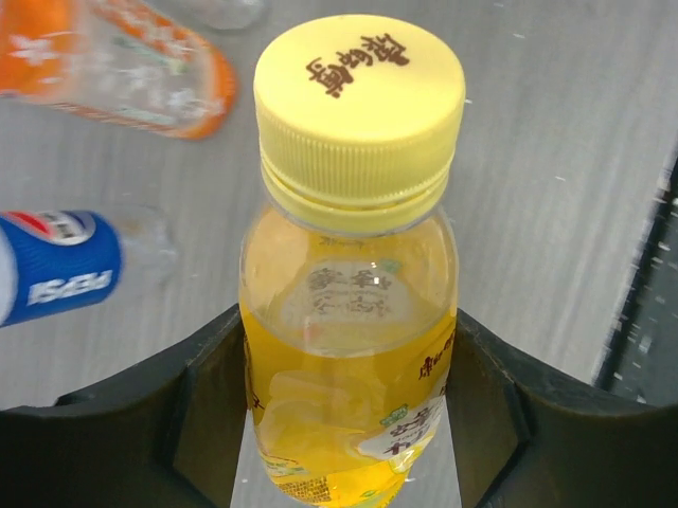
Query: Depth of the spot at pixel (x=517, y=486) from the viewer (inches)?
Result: 3.0 inches
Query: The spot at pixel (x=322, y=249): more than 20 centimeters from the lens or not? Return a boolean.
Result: False
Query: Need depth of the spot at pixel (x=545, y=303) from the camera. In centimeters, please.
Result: 29.4 centimeters
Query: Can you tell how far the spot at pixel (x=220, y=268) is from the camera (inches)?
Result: 13.9 inches
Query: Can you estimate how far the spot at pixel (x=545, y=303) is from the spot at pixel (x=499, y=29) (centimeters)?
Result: 17.8 centimeters
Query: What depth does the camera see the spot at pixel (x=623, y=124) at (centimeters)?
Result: 27.2 centimeters
